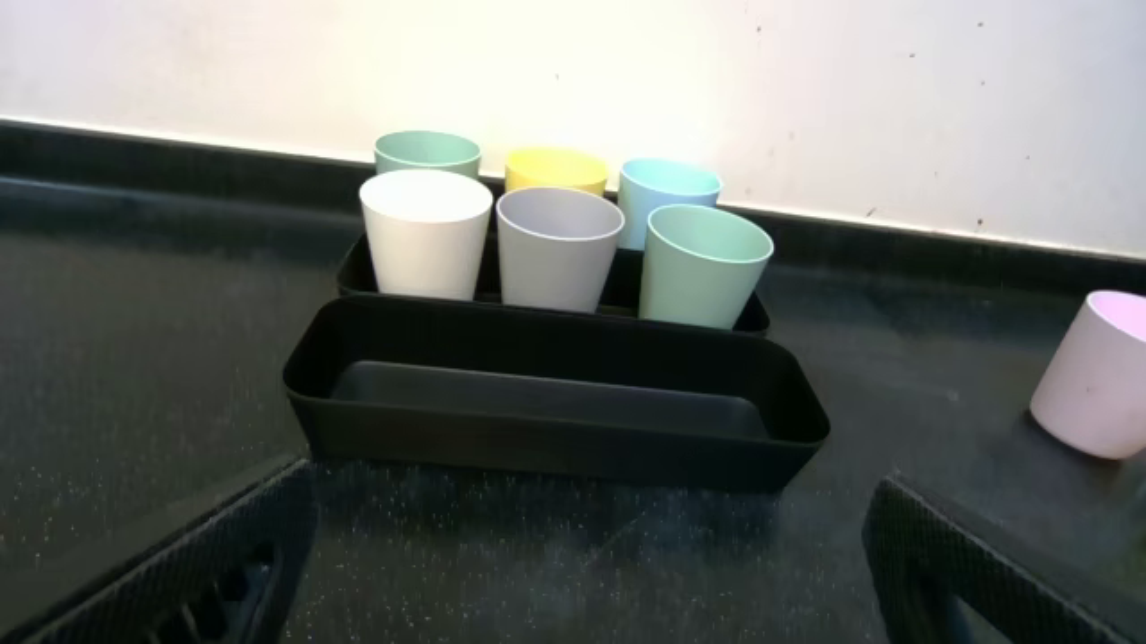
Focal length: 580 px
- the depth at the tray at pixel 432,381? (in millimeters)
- From the viewpoint of this photo, the tray at pixel 432,381 is 337 mm away.
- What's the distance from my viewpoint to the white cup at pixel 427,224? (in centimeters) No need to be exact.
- From where the picture was taken, the white cup at pixel 427,224 is about 31 cm away.
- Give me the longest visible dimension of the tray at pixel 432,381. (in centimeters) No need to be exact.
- The maximum extent of the tray at pixel 432,381 is roughly 26 cm.
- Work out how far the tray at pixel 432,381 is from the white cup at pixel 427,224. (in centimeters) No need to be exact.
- The tray at pixel 432,381 and the white cup at pixel 427,224 sit about 9 cm from each other.
